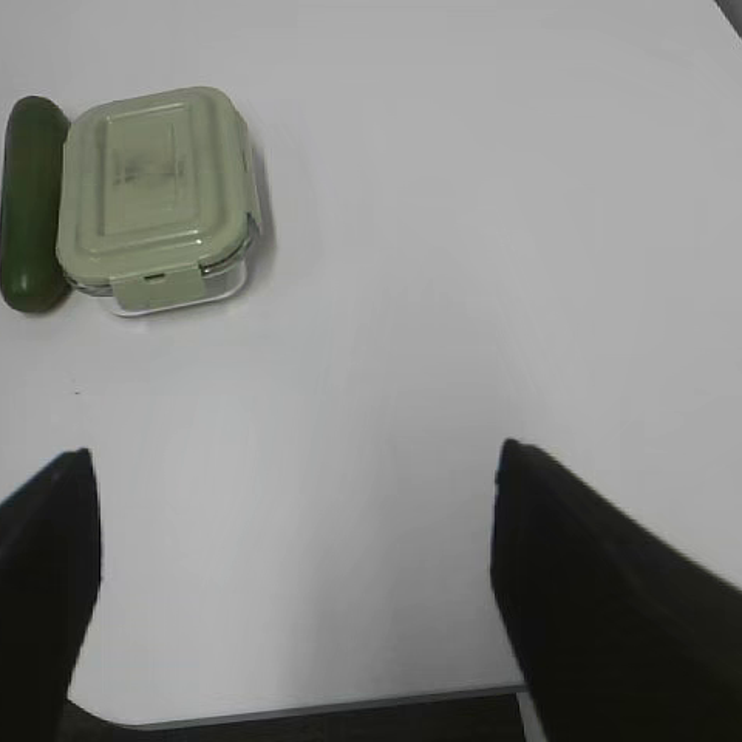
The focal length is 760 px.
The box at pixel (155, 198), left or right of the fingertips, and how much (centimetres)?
left: 6.7 cm
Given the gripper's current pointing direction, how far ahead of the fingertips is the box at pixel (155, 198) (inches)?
approximately 11.6 in
